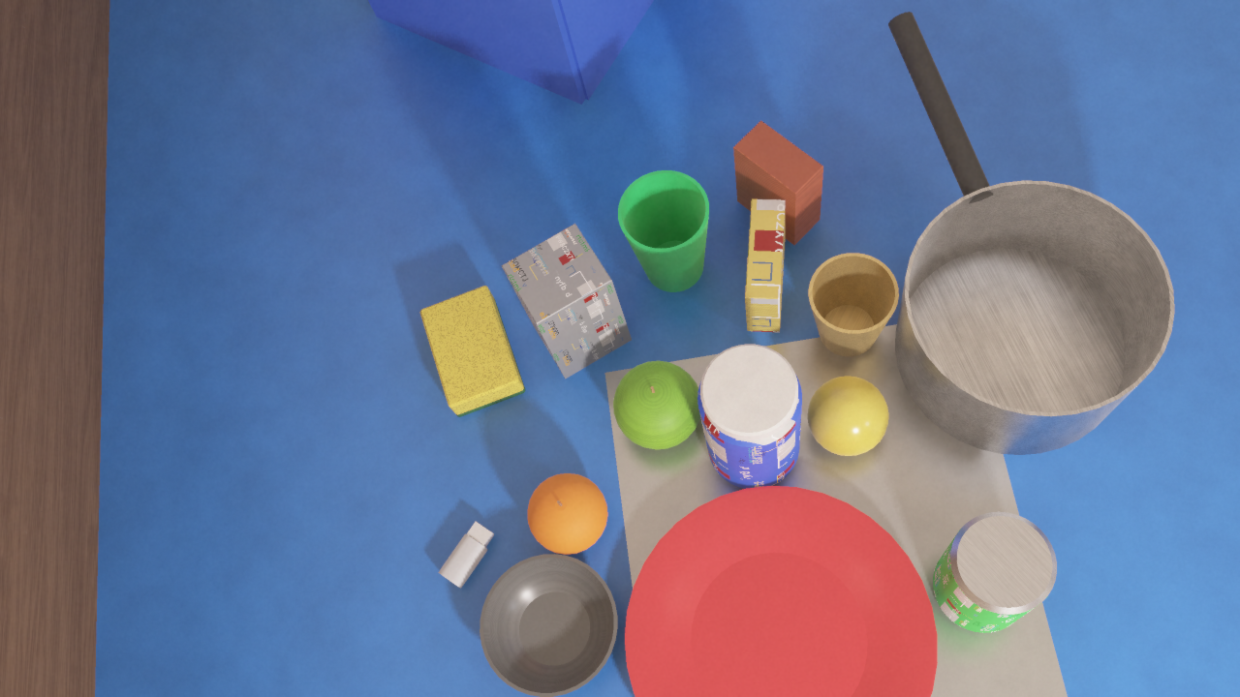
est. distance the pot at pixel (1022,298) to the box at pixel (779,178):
9.5 inches.
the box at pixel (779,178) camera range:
37.5 inches.
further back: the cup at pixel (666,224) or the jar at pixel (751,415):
The cup.
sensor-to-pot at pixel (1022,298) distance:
38.7 inches.
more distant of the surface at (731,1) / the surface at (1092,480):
The surface at (731,1).
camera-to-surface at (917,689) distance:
34.0 inches.
